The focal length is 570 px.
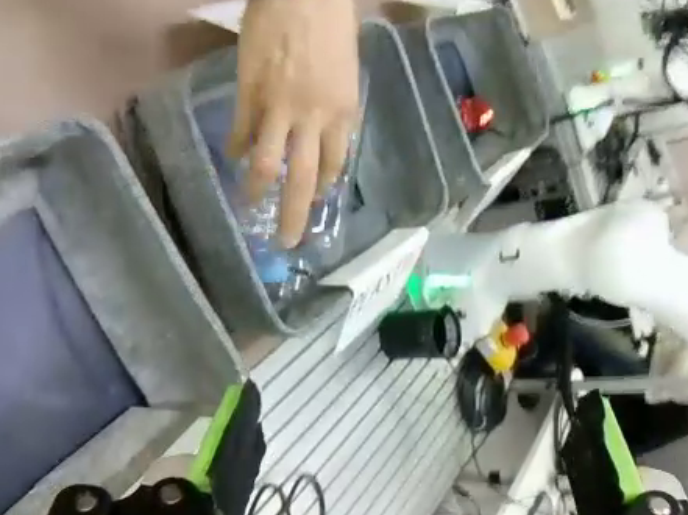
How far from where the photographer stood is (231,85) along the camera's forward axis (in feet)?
1.627

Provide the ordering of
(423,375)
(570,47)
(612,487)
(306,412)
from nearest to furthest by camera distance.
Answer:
(612,487) → (306,412) → (423,375) → (570,47)

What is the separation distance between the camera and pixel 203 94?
0.473 m

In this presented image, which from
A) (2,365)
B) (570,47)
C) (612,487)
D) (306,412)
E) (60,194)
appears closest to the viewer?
(612,487)

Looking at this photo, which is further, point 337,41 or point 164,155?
point 164,155

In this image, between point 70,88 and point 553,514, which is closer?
point 70,88

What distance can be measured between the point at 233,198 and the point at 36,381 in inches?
9.24

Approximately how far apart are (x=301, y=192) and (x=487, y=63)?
604 millimetres

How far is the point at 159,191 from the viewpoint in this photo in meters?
0.432

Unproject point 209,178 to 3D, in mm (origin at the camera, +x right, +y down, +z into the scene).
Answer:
(-91, -54, 376)

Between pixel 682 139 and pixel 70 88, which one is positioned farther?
pixel 682 139

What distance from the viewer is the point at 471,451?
103.2 centimetres

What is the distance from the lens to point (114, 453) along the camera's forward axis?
0.352m

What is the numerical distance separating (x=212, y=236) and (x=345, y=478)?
500 mm

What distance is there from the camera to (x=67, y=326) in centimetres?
37.4

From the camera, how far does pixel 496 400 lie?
1.050m

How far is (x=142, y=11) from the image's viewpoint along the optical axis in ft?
1.471

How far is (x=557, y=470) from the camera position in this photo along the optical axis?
1.036 m

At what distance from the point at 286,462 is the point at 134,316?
383mm

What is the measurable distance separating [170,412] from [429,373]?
0.642 meters

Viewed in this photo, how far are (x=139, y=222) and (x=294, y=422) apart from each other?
1.452 ft

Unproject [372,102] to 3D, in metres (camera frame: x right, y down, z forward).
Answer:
(0.029, -0.168, 0.597)

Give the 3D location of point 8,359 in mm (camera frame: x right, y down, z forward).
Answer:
(-230, 69, 337)
